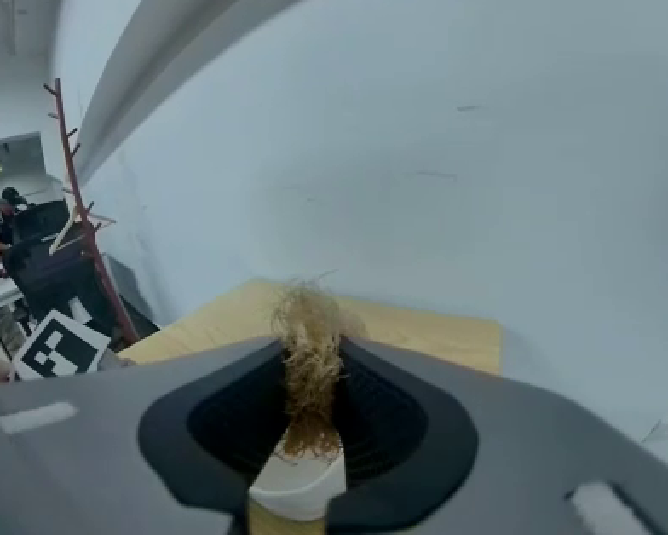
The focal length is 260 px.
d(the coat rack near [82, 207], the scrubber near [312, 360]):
53.4 inches
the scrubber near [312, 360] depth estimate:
3.9 inches
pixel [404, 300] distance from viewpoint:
18.8 inches
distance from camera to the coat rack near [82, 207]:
32.7 inches
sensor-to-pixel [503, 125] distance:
10.6 inches
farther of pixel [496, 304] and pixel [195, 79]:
Pixel [195, 79]
